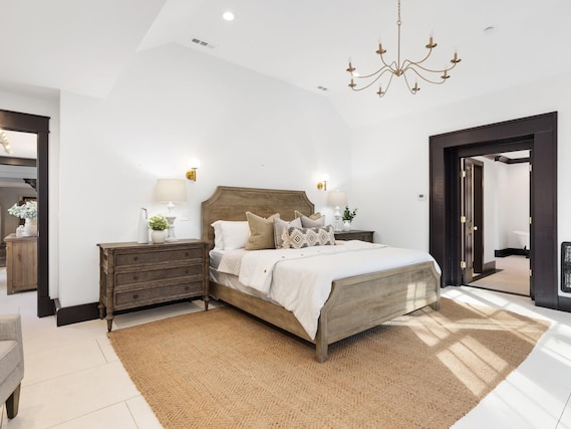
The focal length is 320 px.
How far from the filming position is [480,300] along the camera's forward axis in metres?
4.29

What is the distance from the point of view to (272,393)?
211 cm

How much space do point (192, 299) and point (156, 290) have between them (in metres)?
0.92

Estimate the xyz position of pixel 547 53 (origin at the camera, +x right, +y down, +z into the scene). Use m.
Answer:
(3.07, -1.89, 3.76)

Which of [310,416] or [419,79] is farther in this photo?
[419,79]

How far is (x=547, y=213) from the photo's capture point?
4.01 meters

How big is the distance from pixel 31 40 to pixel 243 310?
10.5ft

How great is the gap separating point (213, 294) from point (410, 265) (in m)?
2.46

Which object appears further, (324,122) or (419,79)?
(324,122)

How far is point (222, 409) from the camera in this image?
6.35 feet

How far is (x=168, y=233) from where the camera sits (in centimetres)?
385

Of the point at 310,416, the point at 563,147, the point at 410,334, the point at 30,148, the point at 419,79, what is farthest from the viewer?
the point at 30,148

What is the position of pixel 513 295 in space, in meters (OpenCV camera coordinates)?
(3.27, 1.17, 4.59)

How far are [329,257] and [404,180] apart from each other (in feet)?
10.1

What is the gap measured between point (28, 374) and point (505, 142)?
5933 millimetres

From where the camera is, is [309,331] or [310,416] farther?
[309,331]

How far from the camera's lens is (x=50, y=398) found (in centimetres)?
205

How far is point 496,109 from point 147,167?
4799mm

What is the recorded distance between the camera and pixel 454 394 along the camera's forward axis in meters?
2.10

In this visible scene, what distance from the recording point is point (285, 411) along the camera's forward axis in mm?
1920

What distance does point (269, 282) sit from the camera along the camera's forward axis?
2996mm

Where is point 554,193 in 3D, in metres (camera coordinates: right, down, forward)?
(3.32, -0.26, 3.95)

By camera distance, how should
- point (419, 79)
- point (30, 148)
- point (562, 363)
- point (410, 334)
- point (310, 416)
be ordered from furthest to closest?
1. point (30, 148)
2. point (419, 79)
3. point (410, 334)
4. point (562, 363)
5. point (310, 416)
